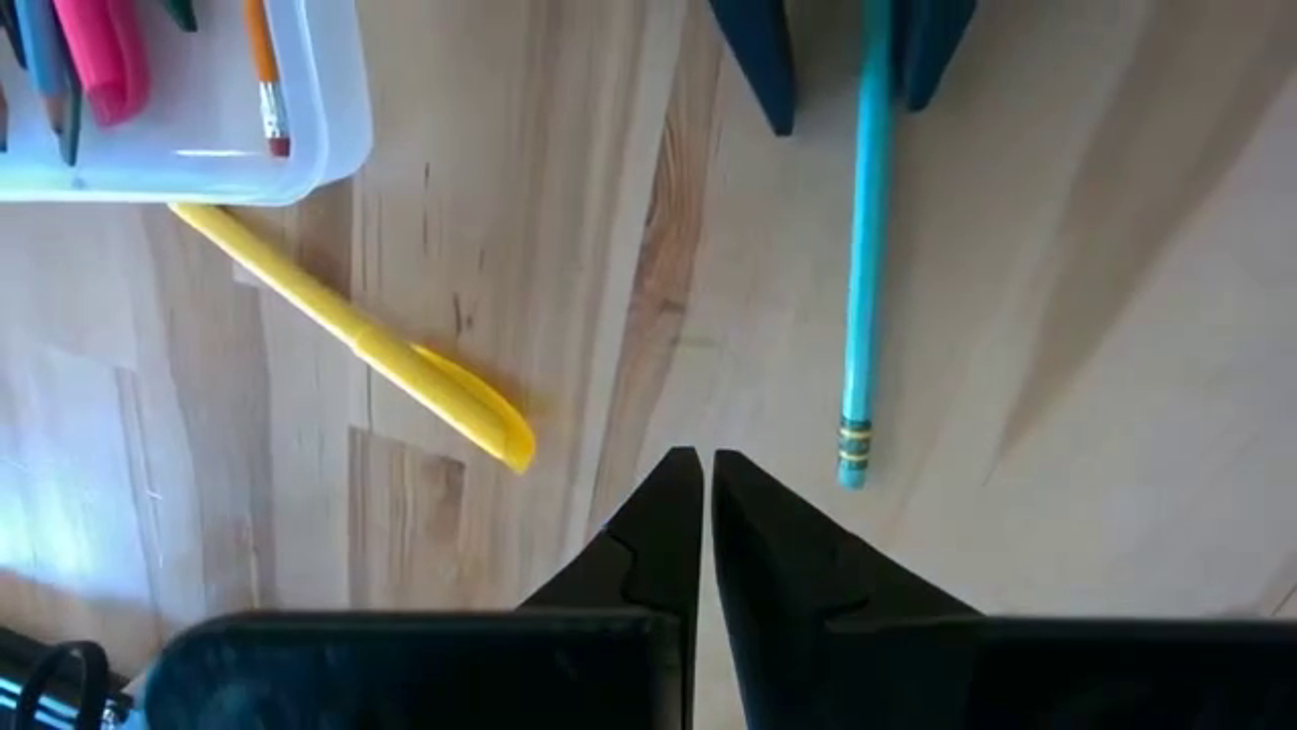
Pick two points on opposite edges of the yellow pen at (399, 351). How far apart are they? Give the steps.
True span ≈ 12.9 cm
Opposite edges: (204, 204), (535, 453)
Apparent span = sqrt((535 - 204)^2 + (453 - 204)^2) = 414 px
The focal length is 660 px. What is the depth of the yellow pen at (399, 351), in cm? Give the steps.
Depth = focal length * true span / apparent span = 660 * 12.9 / 414 = 20.6 cm
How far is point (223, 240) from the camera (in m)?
0.204
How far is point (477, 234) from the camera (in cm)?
18.7
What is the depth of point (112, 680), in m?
0.282
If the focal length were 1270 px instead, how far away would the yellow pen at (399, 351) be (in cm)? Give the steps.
Depth = focal length * true span / apparent span = 1270 * 12.9 / 414 = 39.6 cm
